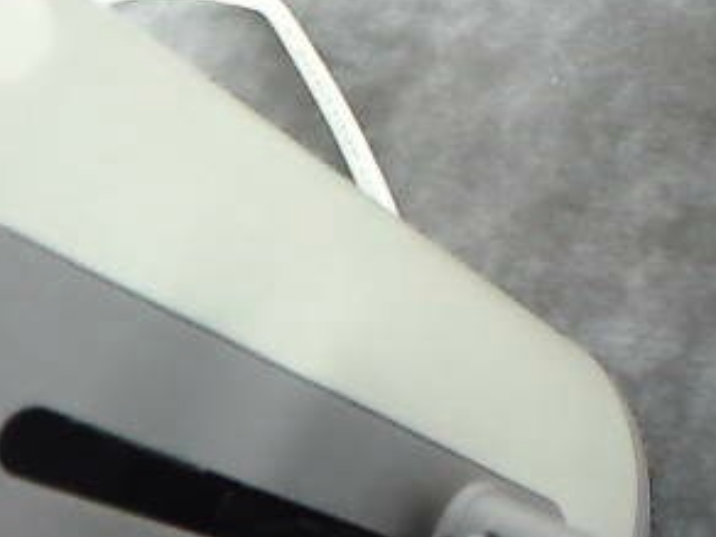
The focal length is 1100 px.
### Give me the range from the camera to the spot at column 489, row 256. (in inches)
approx. 11 inches

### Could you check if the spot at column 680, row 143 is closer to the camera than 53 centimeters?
yep

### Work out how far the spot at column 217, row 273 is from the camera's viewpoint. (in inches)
approx. 5 inches

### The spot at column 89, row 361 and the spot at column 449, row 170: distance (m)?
approx. 0.19 meters

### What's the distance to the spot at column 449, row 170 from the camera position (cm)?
approx. 29 centimeters

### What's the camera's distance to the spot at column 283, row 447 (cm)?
approx. 13 centimeters

